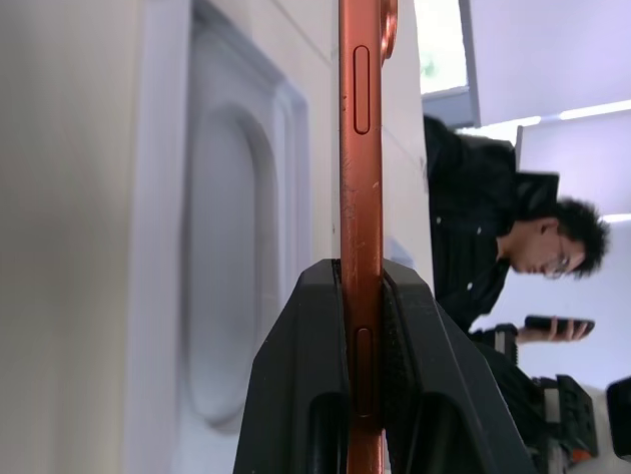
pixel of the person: (497, 237)
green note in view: no
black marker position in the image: no black marker in this image
